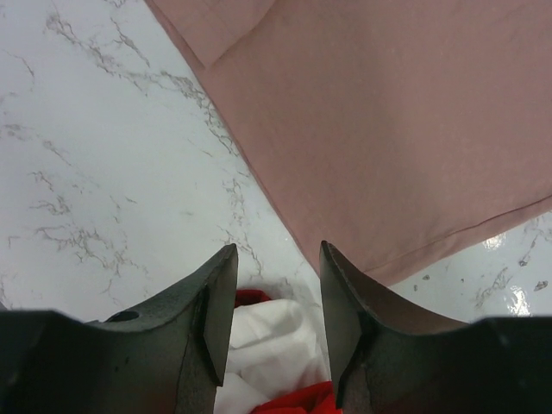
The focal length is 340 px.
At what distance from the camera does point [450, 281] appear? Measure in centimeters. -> 26 centimeters from the camera.
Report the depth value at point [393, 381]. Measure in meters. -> About 0.06 meters.
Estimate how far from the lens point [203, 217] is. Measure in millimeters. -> Close to 261 millimeters.
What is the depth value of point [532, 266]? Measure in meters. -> The depth is 0.25 meters.
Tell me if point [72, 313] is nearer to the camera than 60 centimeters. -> yes
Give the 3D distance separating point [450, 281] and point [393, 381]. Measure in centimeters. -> It's about 23 centimeters.
